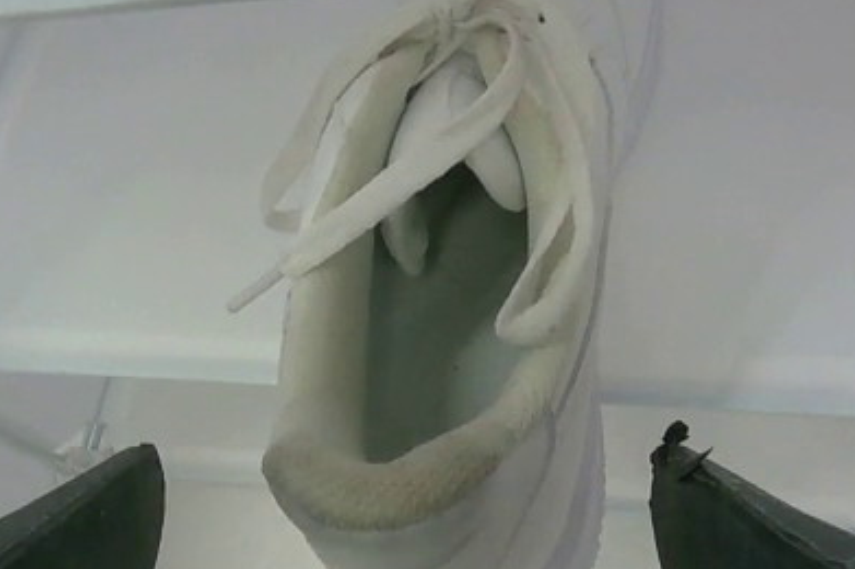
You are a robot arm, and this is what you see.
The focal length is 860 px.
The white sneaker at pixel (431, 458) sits 0.005 metres from the gripper's fingertips.
